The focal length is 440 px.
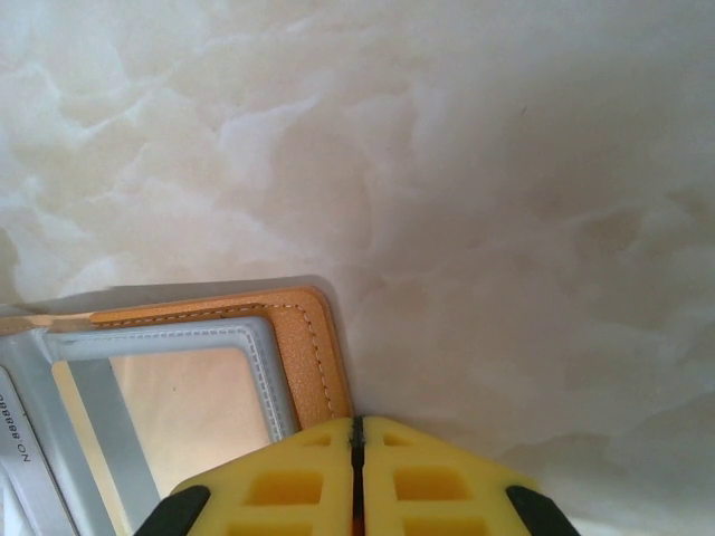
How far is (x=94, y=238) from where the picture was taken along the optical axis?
0.338ft

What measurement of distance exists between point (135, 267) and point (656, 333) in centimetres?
10.5

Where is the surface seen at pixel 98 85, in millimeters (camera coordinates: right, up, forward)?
(-54, 39, 90)

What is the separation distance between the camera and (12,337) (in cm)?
11.0

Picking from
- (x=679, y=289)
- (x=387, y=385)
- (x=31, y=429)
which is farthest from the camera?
(x=31, y=429)

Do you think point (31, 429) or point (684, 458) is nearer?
point (684, 458)

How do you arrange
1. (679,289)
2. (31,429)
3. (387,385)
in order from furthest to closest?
(31,429), (387,385), (679,289)

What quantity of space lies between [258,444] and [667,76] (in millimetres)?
103

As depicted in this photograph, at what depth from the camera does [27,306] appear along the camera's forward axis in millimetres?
118

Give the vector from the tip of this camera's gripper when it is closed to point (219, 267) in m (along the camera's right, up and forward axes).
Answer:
(-0.030, 0.036, 0.001)

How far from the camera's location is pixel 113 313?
4.12 inches

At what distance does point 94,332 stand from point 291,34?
0.265 feet

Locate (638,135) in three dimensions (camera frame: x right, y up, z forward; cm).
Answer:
(4.1, 2.0, 6.4)

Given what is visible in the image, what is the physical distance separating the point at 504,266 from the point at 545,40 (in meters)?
0.035

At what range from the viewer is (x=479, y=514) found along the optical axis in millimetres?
57

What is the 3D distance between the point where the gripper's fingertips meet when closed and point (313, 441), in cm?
1.8

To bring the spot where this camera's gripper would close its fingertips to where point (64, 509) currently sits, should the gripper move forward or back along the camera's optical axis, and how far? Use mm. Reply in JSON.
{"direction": "forward", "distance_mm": 32}

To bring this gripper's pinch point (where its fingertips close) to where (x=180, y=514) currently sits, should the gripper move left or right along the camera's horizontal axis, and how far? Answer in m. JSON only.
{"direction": "left", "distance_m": 0.024}

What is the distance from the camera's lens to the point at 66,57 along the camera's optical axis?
91mm

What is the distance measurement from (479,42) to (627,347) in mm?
55

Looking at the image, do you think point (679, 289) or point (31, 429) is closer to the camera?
point (679, 289)

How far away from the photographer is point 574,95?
0.065 metres

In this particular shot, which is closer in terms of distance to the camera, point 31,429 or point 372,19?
point 372,19

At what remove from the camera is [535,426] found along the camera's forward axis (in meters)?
0.082

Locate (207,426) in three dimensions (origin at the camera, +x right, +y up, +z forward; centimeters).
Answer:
(-3.6, -3.7, 10.5)

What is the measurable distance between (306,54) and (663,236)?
0.212 feet

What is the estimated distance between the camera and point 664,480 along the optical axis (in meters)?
0.077
